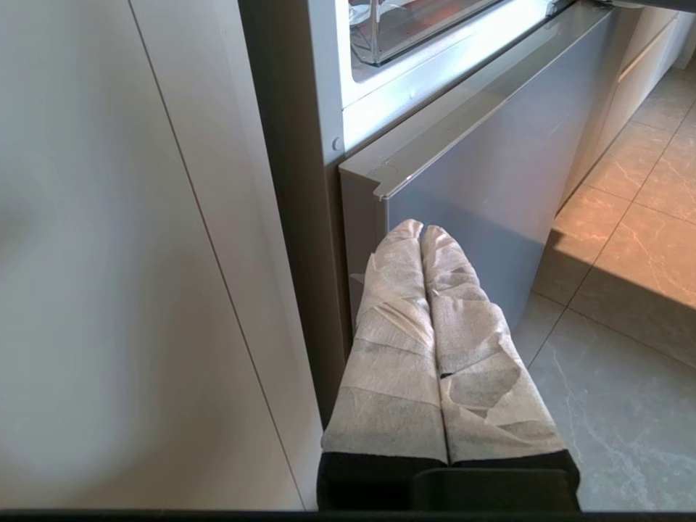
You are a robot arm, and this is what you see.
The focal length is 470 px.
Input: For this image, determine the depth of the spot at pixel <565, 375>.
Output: 111.7 centimetres.
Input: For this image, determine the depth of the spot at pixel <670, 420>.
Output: 102.2 centimetres.
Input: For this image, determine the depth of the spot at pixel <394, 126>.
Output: 44.4 centimetres.
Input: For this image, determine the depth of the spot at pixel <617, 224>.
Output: 148.1 centimetres.
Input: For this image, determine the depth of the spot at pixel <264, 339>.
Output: 46.3 centimetres.
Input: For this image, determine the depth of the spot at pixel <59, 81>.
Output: 23.1 centimetres.
